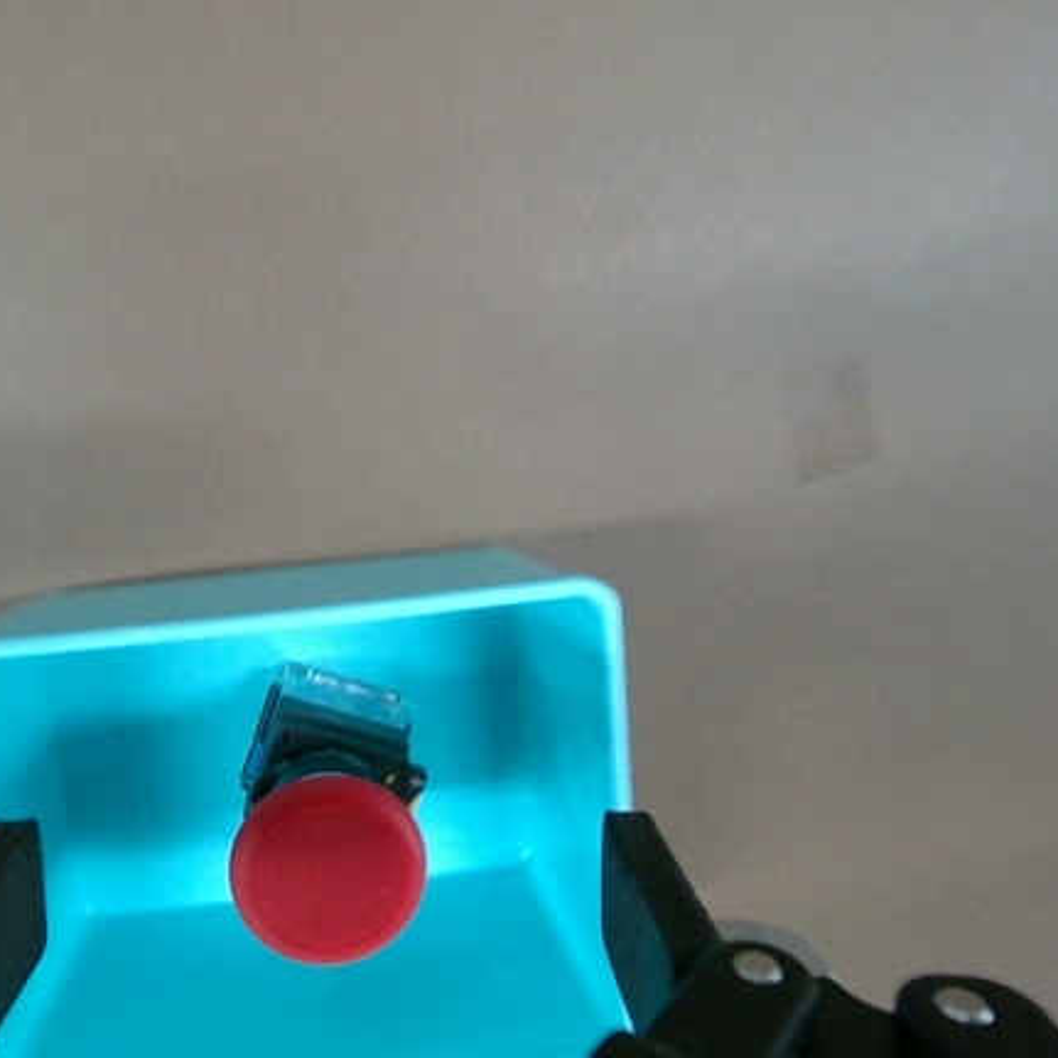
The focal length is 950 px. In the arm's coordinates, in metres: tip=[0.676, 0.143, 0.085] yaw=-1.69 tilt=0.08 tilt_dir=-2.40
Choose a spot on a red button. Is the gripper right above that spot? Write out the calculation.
Red button: pixel (327, 867)
Where the gripper would land: (328, 795)
Offset right in the picture ≈ -0.001 m
Offset up in the picture ≈ -0.012 m
Picture right, in the arm's axes = (cos(yaw), sin(yaw)) = (cos(-1.69), sin(-1.69)) = (-0.119, -0.993)
Picture up, in the arm's axes = (-sin(yaw), cos(yaw)) = (0.993, -0.119)
Move = offset right × picture right + offset up × picture up = -0.001 × (-0.119, -0.993) + (-0.012) × (0.993, -0.119) = (-0.012, 0.002) m
Goal = tip + move = (0.676, 0.143) + (-0.012, 0.002) = (0.664, 0.145) m
Distance to move = √((-0.012)² + 0.002²) = 0.012 m
Lined up (within 0.02 m)? 0.012 < 0.02, so yes
